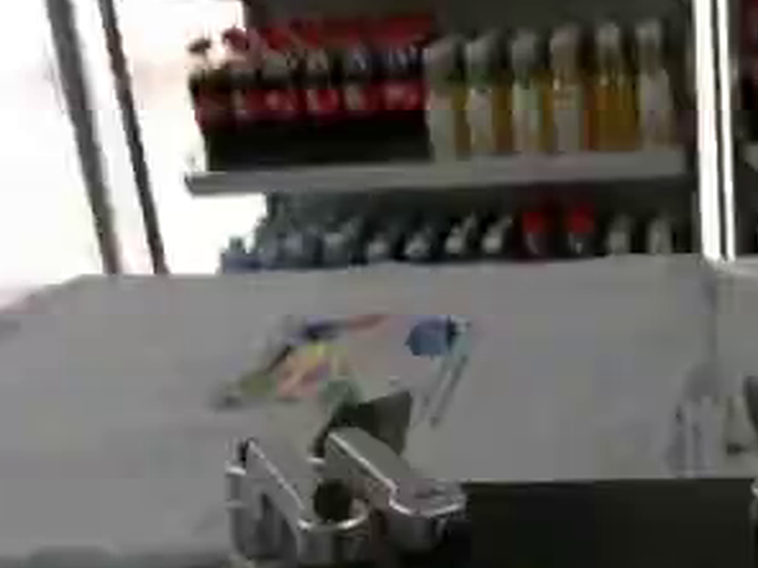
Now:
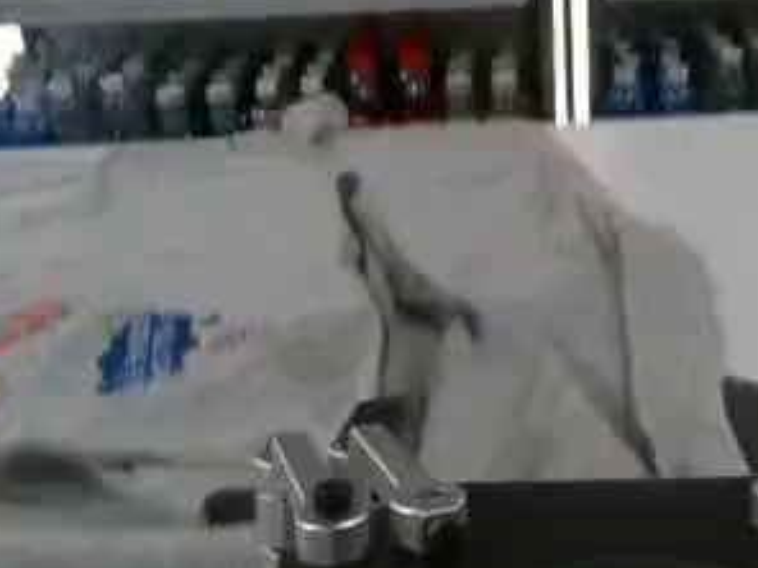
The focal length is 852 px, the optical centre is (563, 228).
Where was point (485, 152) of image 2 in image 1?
[615, 280]
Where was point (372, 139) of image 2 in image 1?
[532, 270]
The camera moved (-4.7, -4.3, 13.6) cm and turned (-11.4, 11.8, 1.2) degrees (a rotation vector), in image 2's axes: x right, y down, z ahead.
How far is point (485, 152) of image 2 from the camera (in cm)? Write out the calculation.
Same point in image 1: (615, 280)
Lens distortion: small
Corrected for the turn = (615, 280) rotated by (11.4, -11.8, -1.2) degrees = (437, 110)
Disparity in x = 437 − 485 = -48 px
Pixels from centre = 437 − 563 = -126 px
Depth = (focal length × move right − pixels from centre × move ahead) ÷ disparity = (852 × (-4.7) − (-126) × 13.6) ÷ (-48) = (-4004.4 − (-1713.6)) ÷ (-48) = -2290.8 ÷ (-48) = 47.7 cm
